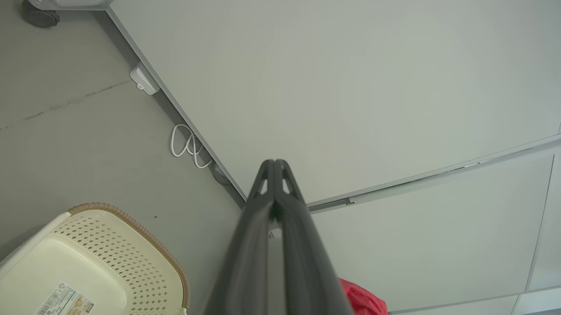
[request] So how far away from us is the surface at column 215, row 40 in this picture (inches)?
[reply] 24.2 inches
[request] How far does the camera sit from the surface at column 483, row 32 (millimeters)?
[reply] 543 millimeters
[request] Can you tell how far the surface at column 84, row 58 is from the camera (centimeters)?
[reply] 54.7 centimeters
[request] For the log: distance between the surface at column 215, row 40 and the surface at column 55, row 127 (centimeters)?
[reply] 43.8 centimeters
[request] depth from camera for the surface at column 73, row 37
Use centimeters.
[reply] 53.5 centimeters
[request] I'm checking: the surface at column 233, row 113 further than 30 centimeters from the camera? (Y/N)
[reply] Y
